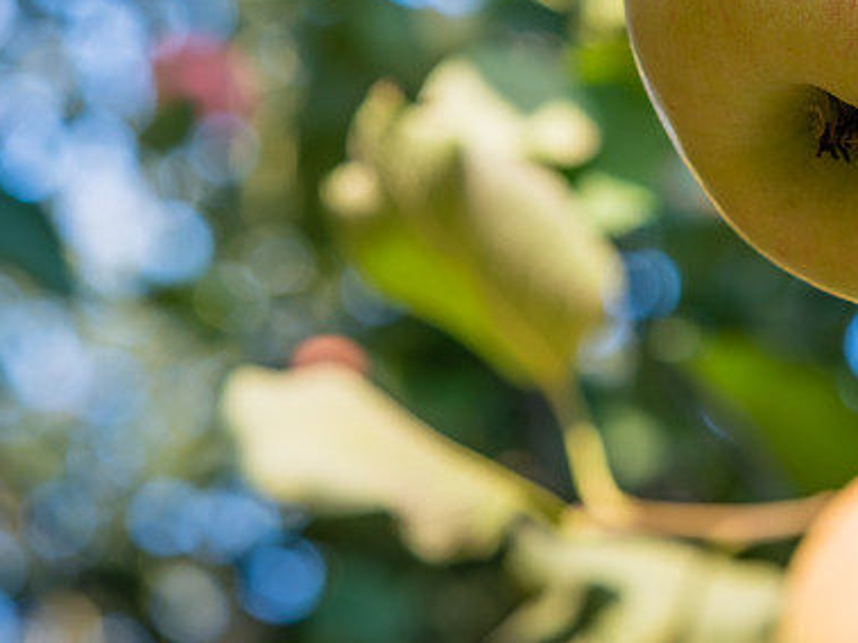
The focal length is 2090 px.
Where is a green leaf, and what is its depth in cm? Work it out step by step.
Position in the image: (370, 460)
Endpoints: (225, 397), (546, 519)
Size in the image = sqrt((546 - 225)^2 + (519 - 397)^2) = 343 px
True size ≈ 6.3 cm
Depth = focal length * true size / size in the image = 2090 * 6.3 / 343 = 38.4 cm
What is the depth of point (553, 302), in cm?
37.2
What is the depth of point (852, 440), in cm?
43.4
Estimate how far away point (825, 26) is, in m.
0.229
